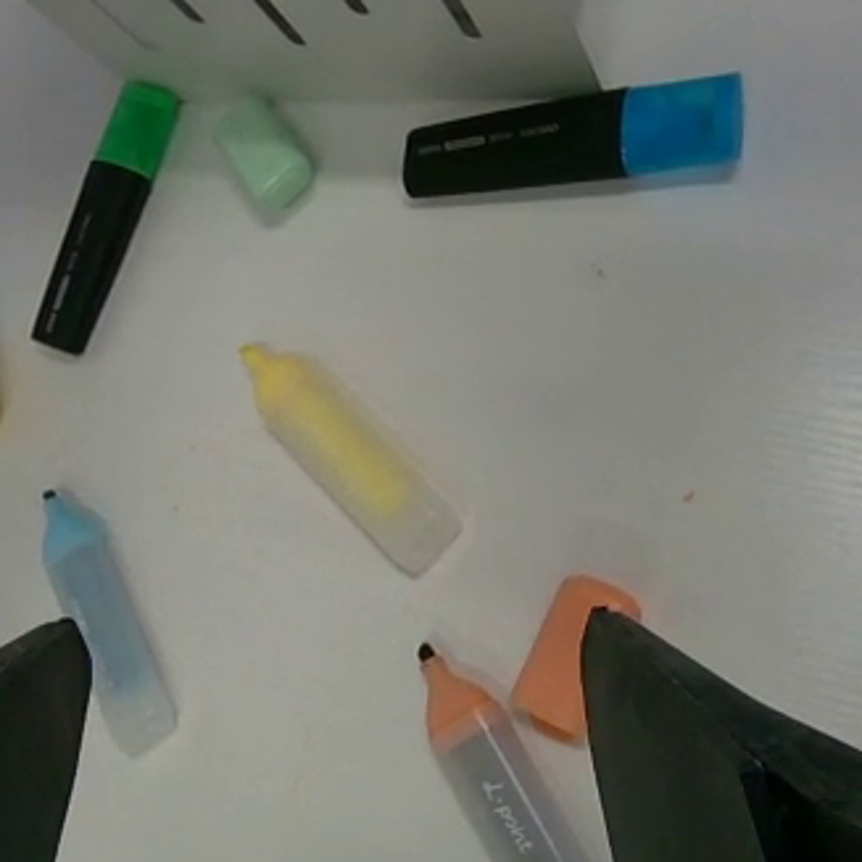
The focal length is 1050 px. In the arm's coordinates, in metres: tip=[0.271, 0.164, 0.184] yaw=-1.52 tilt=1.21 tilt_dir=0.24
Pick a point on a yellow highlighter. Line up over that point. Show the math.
Yellow highlighter: at (315, 417)
Spot straight below the gripper: (615, 726)
Gap right in the image ≈ -0.084 m
Gap up in the image ≈ 0.100 m
Image right, in the arm's axes = (cos(yaw), sin(yaw)) = (cos(-1.52), sin(-1.52)) = (0.051, -0.999)
Image up, in the arm's axes = (-sin(yaw), cos(yaw)) = (0.999, 0.051)
Move = gap right × image right + gap up × image up = -0.084 × (0.051, -0.999) + 0.100 × (0.999, 0.051) = (0.096, 0.089) m
New position = tip + move = (0.271, 0.164) + (0.096, 0.089) = (0.367, 0.253) m
Distance to move = √(0.096² + 0.089²) = 0.131 m
Lined up to begin with (within 0.02 m)? 0.131 ≥ 0.02, so no
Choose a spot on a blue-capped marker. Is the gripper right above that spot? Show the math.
Blue-capped marker: at (676, 127)
Spot straight below the gripper: (615, 726)
Gap right in the image ≈ 0.037 m
Gap up in the image ≈ 0.164 m
Image right, in the arm's axes = (cos(yaw), sin(yaw)) = (cos(-1.52), sin(-1.52)) = (0.051, -0.999)
Image up, in the arm's axes = (-sin(yaw), cos(yaw)) = (0.999, 0.051)
Move = gap right × image right + gap up × image up = 0.037 × (0.051, -0.999) + 0.164 × (0.999, 0.051) = (0.166, -0.029) m
New position = tip + move = (0.271, 0.164) + (0.166, -0.029) = (0.437, 0.135) m
Distance to move = √(0.166² + (-0.029)²) = 0.169 m
Lined up (within 0.02 m)? 0.169 ≥ 0.02, so no
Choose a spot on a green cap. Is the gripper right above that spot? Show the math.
Green cap: at (143, 117)
Spot straight below the gripper: (615, 726)
Gap right in the image ≈ -0.152 m
Gap up in the image ≈ 0.231 m
Image right, in the arm's axes = (cos(yaw), sin(yaw)) = (cos(-1.52), sin(-1.52)) = (0.051, -0.999)
Image up, in the arm's axes = (-sin(yaw), cos(yaw)) = (0.999, 0.051)
Move = gap right × image right + gap up × image up = -0.152 × (0.051, -0.999) + 0.231 × (0.999, 0.051) = (0.223, 0.164) m
New position = tip + move = (0.271, 0.164) + (0.223, 0.164) = (0.494, 0.328) m
Distance to move = √(0.223² + 0.164²) = 0.277 m
Lined up (within 0.02 m)? 0.277 ≥ 0.02, so no
